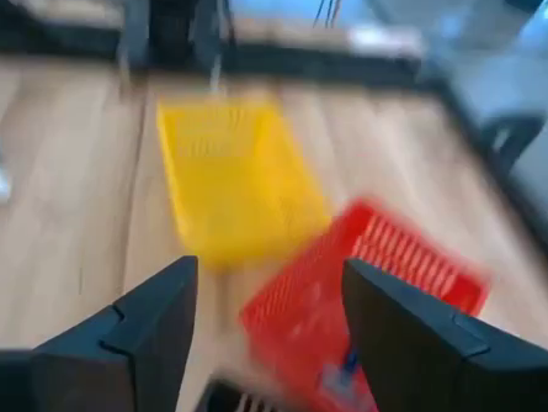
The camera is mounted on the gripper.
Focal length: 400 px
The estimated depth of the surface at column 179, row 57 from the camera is 47 centimetres.
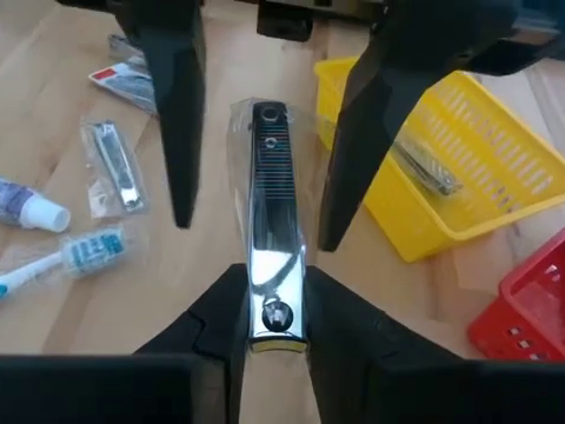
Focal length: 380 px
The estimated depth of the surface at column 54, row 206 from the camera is 21 centimetres.
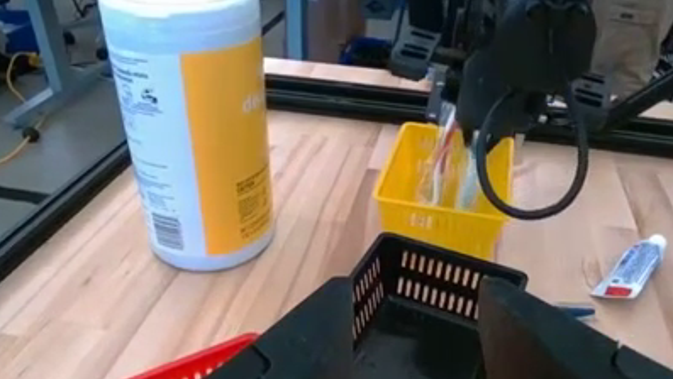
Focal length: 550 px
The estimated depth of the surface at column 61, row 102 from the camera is 285 centimetres.
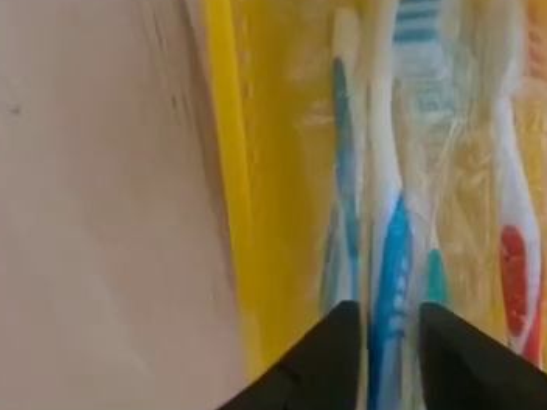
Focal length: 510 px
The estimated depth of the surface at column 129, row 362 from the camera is 17 centimetres.
